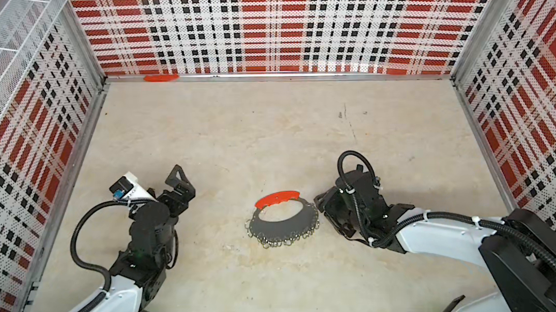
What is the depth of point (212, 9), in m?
1.104
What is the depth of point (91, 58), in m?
1.185
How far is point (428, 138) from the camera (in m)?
1.083
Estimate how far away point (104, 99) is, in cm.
121.0
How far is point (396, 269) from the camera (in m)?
0.854
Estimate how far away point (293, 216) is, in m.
0.934
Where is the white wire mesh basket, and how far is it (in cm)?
(2, 56), 75.9 cm
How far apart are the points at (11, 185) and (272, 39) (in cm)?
80.0
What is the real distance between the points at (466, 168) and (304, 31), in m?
0.608
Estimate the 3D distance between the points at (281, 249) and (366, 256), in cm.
19.4
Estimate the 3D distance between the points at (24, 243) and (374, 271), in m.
0.820
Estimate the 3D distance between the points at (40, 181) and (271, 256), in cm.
61.5
